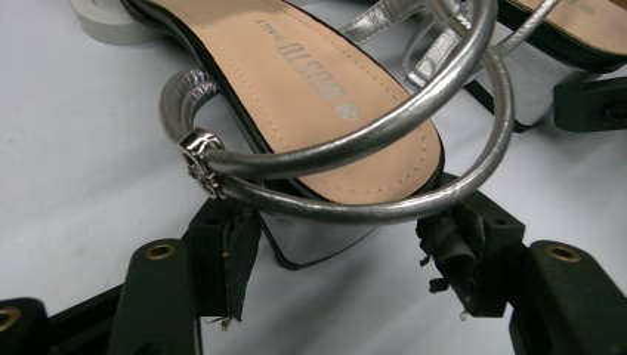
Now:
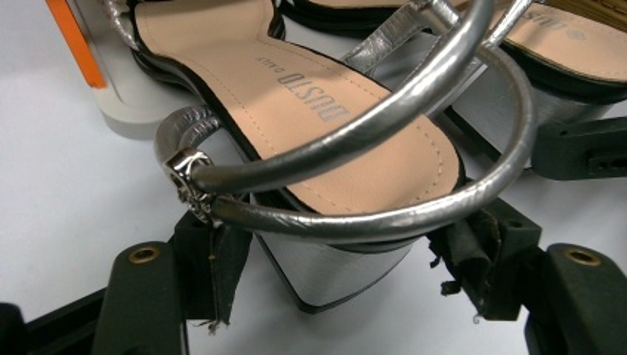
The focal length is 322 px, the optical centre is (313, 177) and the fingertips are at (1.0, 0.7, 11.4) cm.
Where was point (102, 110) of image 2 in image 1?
[76, 10]
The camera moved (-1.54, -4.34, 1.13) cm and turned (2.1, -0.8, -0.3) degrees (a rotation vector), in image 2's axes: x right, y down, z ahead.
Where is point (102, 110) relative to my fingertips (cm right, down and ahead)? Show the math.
Same point in image 1: (76, 10)
Lens distortion: small
With the camera's turn undone = (76, 10) rotated by (-2.1, 0.8, 0.3) degrees = (88, 25)
Shift in y = 25 - 110 = -85 px
Pixels from centre = 25 - 177 = -152 px
Depth = (focal length * move down - pixels from centre * move ahead) / shift = (322 * (-4.34) - (-152) * 1.13) / (-85) = (-1397.48 - (-171.76)) / (-85) = -1225.72 / (-85) = 14.4 cm
Right of the camera = (x - centre x) * depth / focal length = (102 - 313) * 14.4 / 322 = -9.4 cm
Down from the camera = (y - centre y) * depth / focal length = (110 - 177) * 14.4 / 322 = -3.0 cm
From the fingertips = (right, down, depth) - fingertips = (-9.4, -3.0, 14.4) - (1.0, 0.7, 11.4) = (-10.4, -3.7, 3.0) cm
Would the fingertips close on that exact spot? no
